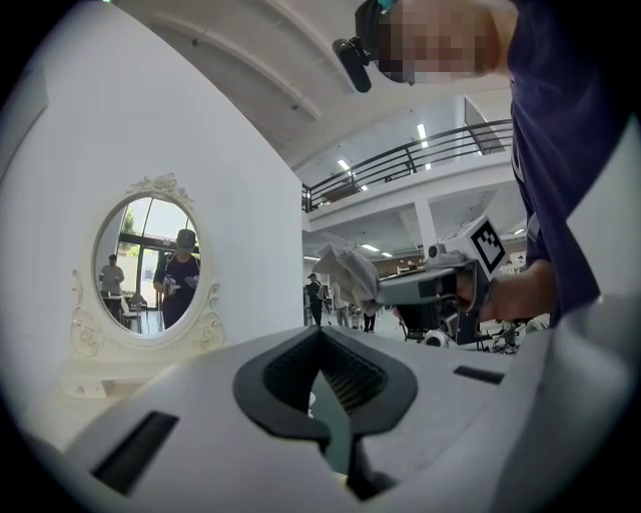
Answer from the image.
Kindly provide the distance between the surface at (189, 281) and the white wall at (230, 200). In m, please.
Answer:
0.479
what is distance between the surface at (383, 208) and the surface at (197, 185)
In m, please.
Answer:
2.670
Where along the depth axis is the surface at (419, 181), counting from the camera? In m, please.
Answer:
2.076
Which is nearer in depth, the white wall at (230, 200) or the surface at (383, 208)?
Answer:
white wall at (230, 200)
Please determine how far apart the surface at (249, 255) and the surface at (401, 303) are. In m, please.
Answer:
0.832
How distant is the surface at (341, 232) from the surface at (419, 181)? In m, please.
Answer:
2.169
